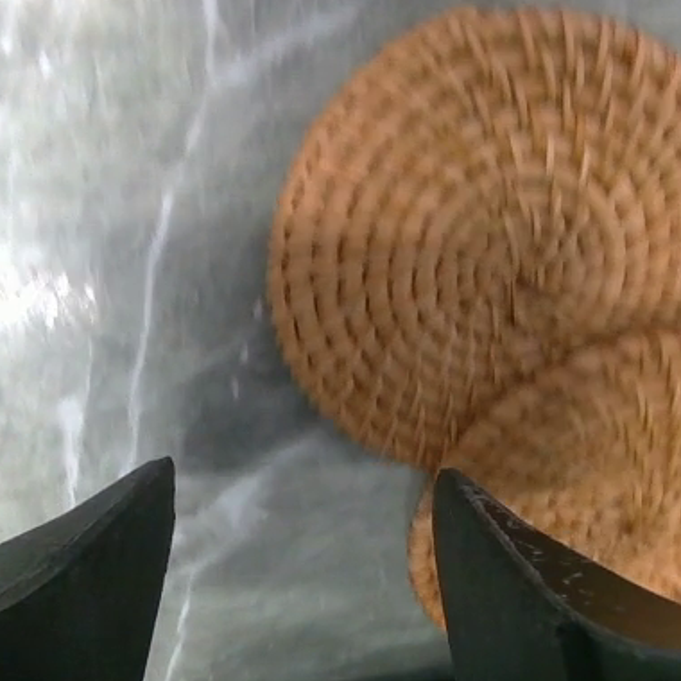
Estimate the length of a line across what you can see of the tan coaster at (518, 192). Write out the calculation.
Real span ~ 7.3 cm
Edge pixels: (403, 36), (565, 352)
Apparent span = sqrt((565 - 403)**2 + (352 - 36)**2) = 355 px
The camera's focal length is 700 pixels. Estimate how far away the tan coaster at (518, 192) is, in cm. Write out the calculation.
Distance = focal length * real span / apparent span = 700 * 7.3 / 355 = 14.4 cm
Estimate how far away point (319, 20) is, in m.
0.123
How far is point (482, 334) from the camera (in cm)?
15.0
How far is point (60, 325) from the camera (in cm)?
14.4
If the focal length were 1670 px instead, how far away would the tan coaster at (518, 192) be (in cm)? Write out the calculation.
Distance = focal length * real span / apparent span = 1670 * 7.3 / 355 = 34.3 cm
